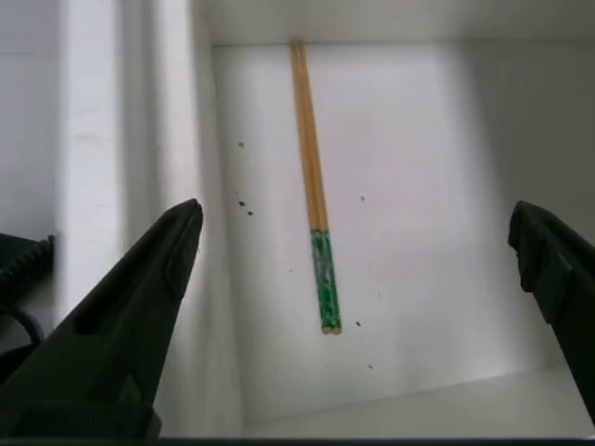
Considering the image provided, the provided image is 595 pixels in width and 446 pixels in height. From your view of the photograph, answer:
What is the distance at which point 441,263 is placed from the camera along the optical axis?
258mm

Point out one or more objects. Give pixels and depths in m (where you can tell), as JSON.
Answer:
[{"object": "open drawer", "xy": [469, 186], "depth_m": 0.270}, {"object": "green-tipped chopsticks", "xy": [315, 186]}]

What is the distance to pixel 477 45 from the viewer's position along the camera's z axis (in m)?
0.29

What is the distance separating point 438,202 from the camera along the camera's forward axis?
0.877 ft

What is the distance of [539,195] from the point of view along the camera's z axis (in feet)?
0.89

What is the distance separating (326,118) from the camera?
0.28 meters

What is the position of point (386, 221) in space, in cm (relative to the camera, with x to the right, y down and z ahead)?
(5.9, -0.1, 26.3)

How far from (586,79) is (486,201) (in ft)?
0.44

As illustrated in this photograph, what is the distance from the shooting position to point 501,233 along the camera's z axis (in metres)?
0.26

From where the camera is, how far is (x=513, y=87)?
11.32 inches

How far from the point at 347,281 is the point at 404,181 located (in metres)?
0.08

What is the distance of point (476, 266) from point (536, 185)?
0.08 meters

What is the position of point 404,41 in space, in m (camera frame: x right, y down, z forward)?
(0.080, -0.135, 0.294)

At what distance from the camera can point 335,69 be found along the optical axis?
0.29 meters
